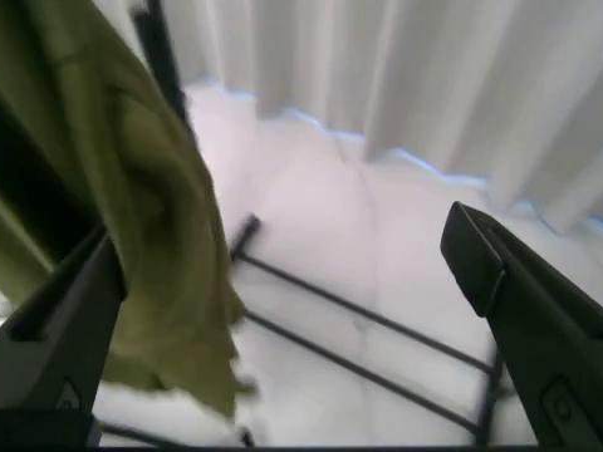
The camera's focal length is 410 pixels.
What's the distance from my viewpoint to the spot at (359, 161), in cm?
about 138.2 cm
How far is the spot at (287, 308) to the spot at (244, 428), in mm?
about 307 mm
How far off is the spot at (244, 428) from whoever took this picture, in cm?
about 90.8 cm
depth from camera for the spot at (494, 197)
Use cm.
about 127.7 cm
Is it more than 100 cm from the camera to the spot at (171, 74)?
no
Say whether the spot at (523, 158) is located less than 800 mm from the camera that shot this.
no
